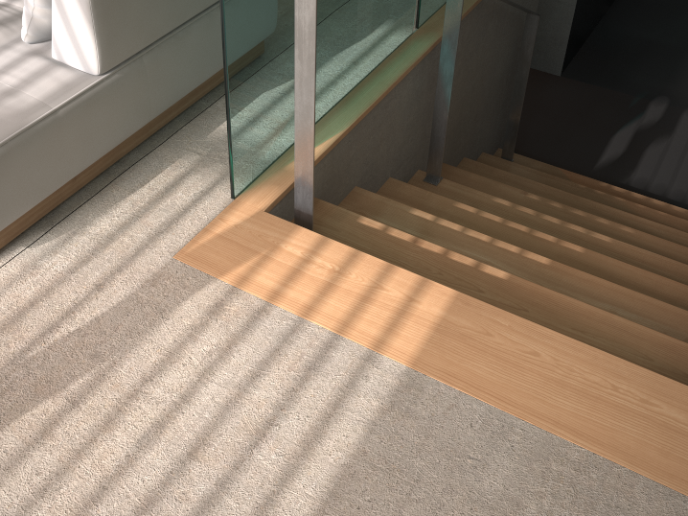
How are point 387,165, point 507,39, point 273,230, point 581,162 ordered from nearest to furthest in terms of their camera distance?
point 273,230
point 387,165
point 507,39
point 581,162

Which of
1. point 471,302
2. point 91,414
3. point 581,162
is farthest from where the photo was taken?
point 581,162

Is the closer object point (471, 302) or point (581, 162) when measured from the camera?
point (471, 302)

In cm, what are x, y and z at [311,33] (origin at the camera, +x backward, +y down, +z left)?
(-229, -62, 9)

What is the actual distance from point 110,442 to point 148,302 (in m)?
0.45

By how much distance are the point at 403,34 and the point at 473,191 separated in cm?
81

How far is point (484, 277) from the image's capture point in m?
2.75

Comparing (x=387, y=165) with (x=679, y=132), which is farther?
(x=679, y=132)

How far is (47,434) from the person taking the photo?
2057 mm

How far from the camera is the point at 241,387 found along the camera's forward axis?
218 centimetres

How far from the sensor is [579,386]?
2.24m

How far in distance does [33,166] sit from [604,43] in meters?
5.35

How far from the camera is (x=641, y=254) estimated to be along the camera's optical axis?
361 cm

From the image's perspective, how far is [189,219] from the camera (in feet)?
8.67

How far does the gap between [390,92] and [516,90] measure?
176 cm

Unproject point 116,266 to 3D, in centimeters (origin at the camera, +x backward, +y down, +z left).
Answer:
(-248, 2, 67)

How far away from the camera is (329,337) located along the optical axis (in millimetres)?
2318

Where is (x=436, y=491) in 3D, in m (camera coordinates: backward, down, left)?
(-2.00, 0.52, -0.21)

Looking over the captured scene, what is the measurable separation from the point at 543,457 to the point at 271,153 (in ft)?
4.33

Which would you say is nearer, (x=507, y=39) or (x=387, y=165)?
(x=387, y=165)

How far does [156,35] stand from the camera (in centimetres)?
269

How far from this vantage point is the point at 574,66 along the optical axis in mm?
6360

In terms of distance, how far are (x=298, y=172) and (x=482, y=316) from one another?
2.37ft
